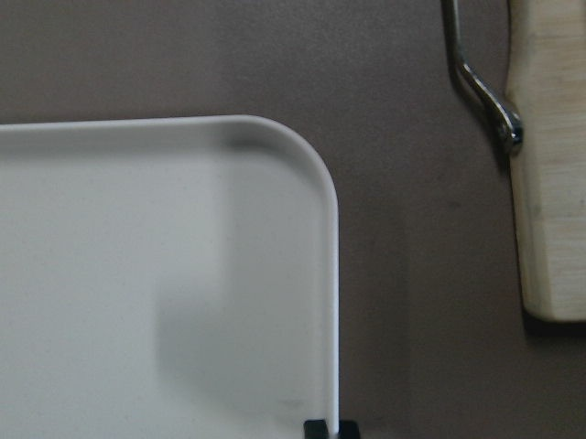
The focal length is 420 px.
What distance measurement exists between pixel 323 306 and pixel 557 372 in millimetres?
85

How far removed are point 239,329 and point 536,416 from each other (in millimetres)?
111

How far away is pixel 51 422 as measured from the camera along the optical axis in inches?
6.53

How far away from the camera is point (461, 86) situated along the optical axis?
0.510 feet

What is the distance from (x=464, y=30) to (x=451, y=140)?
4.1cm

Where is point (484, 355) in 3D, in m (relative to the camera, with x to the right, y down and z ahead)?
(0.068, 0.049, 0.152)

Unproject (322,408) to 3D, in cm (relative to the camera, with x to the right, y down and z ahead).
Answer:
(1.1, 7.1, 15.8)

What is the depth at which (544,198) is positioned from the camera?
13.8cm

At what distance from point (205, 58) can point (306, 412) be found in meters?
0.141

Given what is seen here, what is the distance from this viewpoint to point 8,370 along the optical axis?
168 millimetres

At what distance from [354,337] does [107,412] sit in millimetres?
100

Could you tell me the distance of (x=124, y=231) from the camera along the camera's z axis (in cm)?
16.6

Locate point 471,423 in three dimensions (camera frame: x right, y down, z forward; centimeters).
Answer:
(6.4, 7.4, 15.2)

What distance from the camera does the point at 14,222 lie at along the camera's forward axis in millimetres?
169

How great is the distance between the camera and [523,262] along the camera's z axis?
14.7cm

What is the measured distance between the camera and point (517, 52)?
14.5 cm

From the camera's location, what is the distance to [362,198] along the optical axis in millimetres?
158

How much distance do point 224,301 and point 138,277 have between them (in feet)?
0.115
